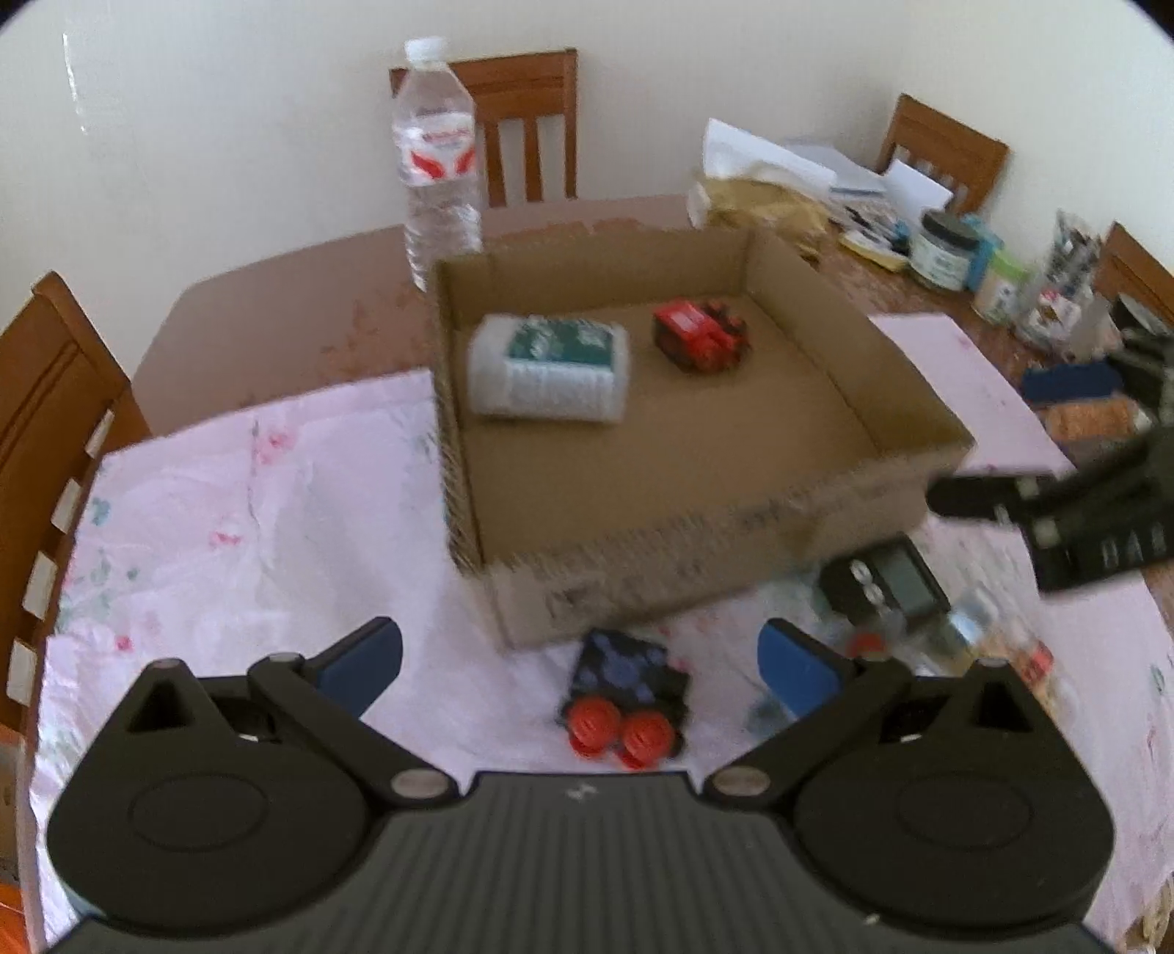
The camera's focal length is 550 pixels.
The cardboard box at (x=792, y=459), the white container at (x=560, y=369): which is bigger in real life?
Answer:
cardboard box
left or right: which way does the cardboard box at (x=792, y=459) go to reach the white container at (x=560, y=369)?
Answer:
left
